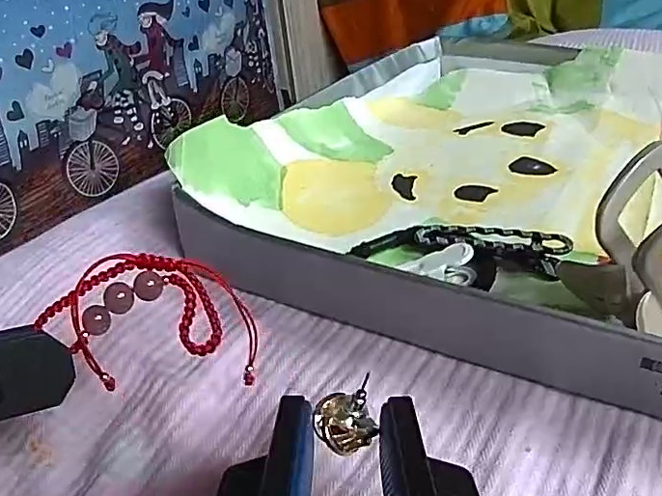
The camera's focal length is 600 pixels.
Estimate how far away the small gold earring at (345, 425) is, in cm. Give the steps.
Actual size ≈ 1.5 cm
Edge pixels: (335, 392), (355, 453)
Size in pixels = √((355 − 335)² + (453 − 392)²) = 64 px
Distance = focal length × actual size / size in pixels = 600 × 1.5 / 64 = 14.1 cm
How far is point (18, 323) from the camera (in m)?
0.194
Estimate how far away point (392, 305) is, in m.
0.171
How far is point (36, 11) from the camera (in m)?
0.719
